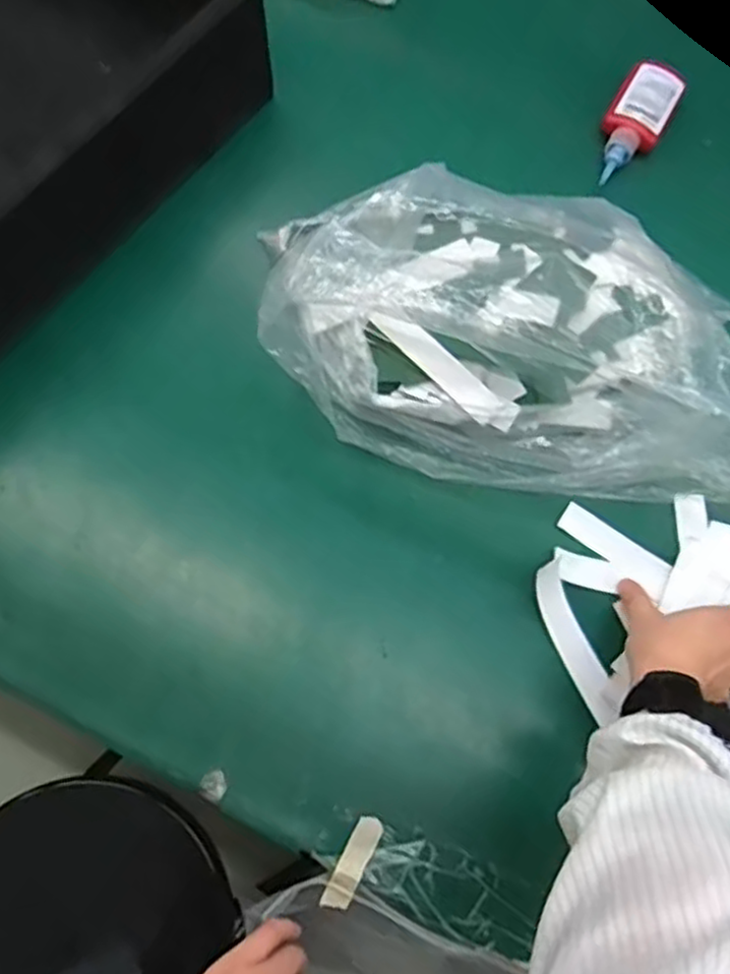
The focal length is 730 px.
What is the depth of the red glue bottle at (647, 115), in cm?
71.2
